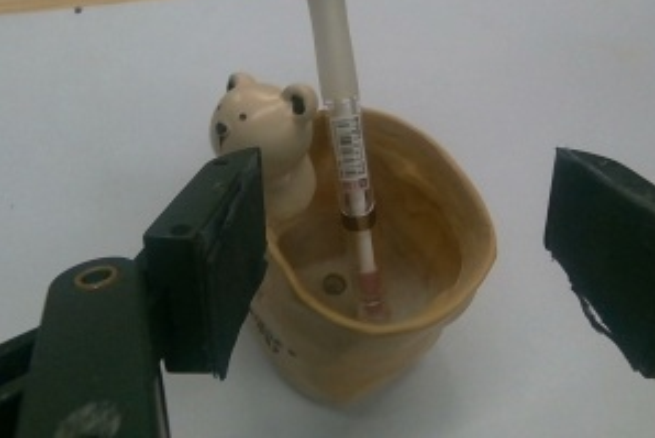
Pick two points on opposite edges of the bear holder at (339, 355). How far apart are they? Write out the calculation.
Physical size: about 9.5 cm
Opposite edges: (294, 387), (423, 134)
Size in the image = sqrt((423 - 294)^2 + (387 - 134)^2) = 284 px
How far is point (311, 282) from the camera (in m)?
0.199
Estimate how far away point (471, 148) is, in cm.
26.8
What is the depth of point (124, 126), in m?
0.241
